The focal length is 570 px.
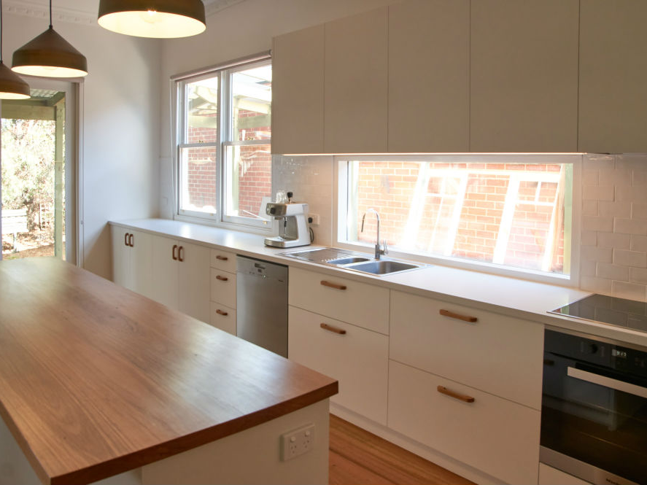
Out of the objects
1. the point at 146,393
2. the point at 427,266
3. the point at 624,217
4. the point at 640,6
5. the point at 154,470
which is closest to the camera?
the point at 154,470

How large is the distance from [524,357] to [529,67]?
126 cm

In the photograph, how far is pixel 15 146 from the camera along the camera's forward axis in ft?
17.2

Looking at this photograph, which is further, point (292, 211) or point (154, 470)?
point (292, 211)

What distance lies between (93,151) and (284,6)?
248 cm

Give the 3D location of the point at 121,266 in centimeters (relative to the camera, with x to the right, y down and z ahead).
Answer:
(-201, 24, 566)

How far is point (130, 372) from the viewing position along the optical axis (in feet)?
5.54

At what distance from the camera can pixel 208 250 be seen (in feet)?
14.2

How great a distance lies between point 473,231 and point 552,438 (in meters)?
1.37

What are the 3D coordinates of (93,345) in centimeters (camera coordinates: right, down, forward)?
(-79, 35, 194)

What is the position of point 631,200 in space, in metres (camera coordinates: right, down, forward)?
(1.37, -0.19, 2.60)

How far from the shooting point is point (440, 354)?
2722 millimetres

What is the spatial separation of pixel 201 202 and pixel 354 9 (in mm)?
2594

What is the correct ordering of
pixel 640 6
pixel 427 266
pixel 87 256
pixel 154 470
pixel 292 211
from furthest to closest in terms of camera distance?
1. pixel 87 256
2. pixel 292 211
3. pixel 427 266
4. pixel 640 6
5. pixel 154 470

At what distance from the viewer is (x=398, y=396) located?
9.68 feet

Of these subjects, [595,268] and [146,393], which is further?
[595,268]

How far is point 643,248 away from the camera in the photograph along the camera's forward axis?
2569 mm

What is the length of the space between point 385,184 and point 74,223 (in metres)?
3.35

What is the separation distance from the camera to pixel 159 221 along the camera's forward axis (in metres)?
5.83

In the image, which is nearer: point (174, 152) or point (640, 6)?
point (640, 6)

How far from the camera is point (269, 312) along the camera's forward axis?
12.3 ft

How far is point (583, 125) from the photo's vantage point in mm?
2396

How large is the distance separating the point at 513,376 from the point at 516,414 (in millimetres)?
163
